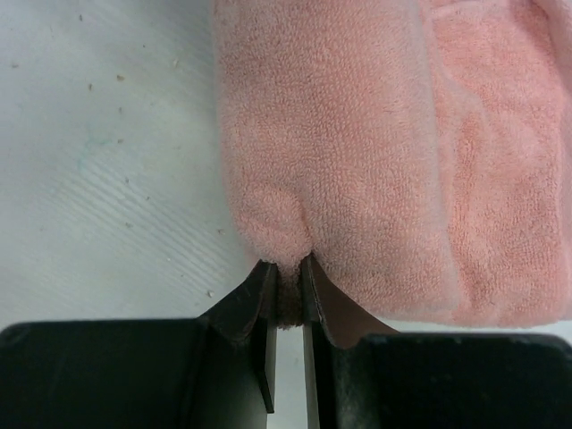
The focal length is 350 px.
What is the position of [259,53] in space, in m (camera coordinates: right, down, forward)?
(-0.012, -0.058, 0.122)

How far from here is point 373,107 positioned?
122 mm

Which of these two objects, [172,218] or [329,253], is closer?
[329,253]

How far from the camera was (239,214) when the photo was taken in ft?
0.436

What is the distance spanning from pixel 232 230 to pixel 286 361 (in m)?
0.085

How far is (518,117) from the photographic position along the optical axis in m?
0.175

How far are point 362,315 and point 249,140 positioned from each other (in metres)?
0.075

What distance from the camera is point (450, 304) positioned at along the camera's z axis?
148 millimetres

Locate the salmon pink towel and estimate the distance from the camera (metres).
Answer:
(357,152), 0.123 metres

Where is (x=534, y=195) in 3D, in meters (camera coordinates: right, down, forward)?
(0.122, -0.013, 0.176)

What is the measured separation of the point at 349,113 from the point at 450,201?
0.287ft

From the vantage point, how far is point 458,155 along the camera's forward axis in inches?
6.93

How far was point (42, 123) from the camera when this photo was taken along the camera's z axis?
17.7cm

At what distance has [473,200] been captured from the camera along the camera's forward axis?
7.09 inches

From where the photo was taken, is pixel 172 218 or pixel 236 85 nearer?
pixel 236 85

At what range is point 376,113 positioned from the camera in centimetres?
12.2

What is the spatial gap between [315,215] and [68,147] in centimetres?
14.0
